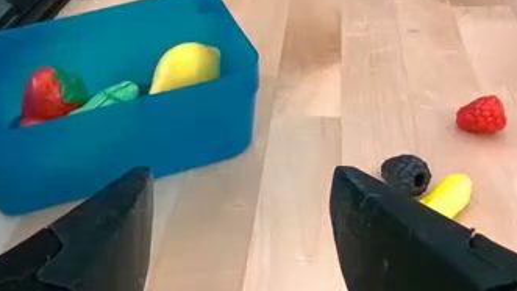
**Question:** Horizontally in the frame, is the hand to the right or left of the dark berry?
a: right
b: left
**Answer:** b

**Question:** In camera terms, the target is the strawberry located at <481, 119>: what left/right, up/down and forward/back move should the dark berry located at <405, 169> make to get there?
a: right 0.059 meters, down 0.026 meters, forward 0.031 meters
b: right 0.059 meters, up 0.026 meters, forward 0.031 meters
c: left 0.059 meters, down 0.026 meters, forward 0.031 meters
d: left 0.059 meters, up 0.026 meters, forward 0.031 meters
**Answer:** b

